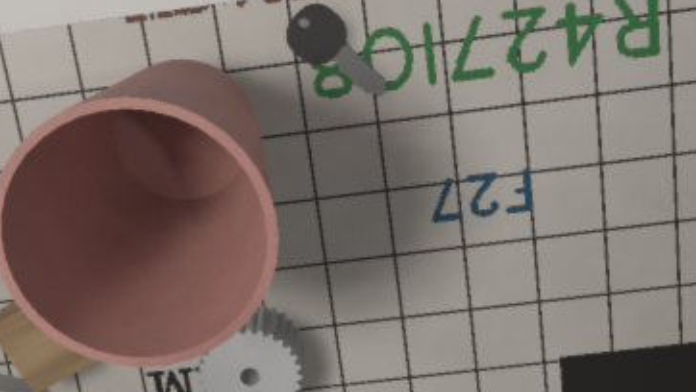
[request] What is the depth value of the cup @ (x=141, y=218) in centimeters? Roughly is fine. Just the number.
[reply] 35
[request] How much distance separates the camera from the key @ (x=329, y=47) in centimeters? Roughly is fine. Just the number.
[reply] 36
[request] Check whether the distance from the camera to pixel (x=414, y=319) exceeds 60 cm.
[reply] nope
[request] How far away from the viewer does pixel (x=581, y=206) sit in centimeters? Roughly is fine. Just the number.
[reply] 38
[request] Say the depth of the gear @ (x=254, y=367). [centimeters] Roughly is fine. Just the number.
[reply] 38
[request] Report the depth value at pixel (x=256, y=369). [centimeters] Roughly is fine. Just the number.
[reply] 38
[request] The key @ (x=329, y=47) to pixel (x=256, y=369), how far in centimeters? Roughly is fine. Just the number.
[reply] 12
